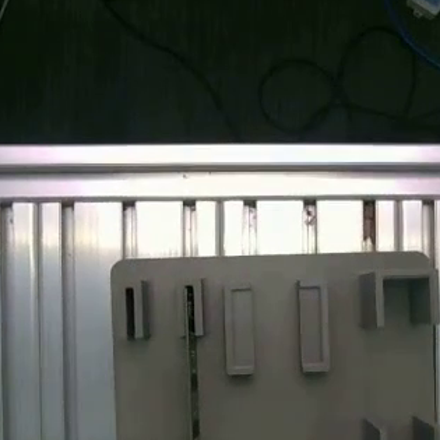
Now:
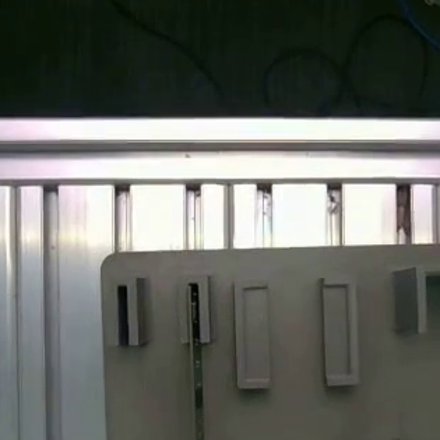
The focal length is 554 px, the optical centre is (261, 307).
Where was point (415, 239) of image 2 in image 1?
[379, 247]
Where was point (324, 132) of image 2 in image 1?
[301, 155]
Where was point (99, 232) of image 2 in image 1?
[109, 242]
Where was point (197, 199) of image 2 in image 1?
[193, 213]
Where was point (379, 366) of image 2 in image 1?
[348, 356]
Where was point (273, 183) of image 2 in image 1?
[257, 200]
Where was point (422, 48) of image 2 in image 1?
[410, 58]
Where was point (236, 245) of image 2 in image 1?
[226, 253]
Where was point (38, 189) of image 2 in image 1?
[57, 205]
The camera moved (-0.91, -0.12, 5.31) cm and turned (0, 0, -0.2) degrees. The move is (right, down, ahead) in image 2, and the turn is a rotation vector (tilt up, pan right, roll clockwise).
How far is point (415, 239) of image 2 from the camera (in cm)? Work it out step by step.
In image 1: (379, 247)
Lens distortion: small
Corrected for the turn = (379, 247) rotated by (0, 0, 0.2) degrees = (379, 247)
Parallax in x = 379 - 415 = -36 px
Pixels from centre = 379 - 261 = 118 px
Depth = (focal length × move right - pixels from centre × move ahead) / parallax = (554 × (-0.91) - 118 × 5.31) / (-36) = (-504.14 - 626.58) / (-36) = -1130.72 / (-36) = 31.4 cm
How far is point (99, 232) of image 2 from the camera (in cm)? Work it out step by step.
In image 1: (109, 242)
Lens distortion: small
Corrected for the turn = (109, 242) rotated by (0, 0, 0.2) degrees = (109, 241)
Parallax in x = 109 - 99 = 10 px
Pixels from centre = 109 - 261 = -152 px
Depth = (focal length × move right - pixels from centre × move ahead) / parallax = (554 × (-0.91) - (-152) × 5.31) / 10 = (-504.14 - (-807.12)) / 10 = 302.98 / 10 = 30.3 cm
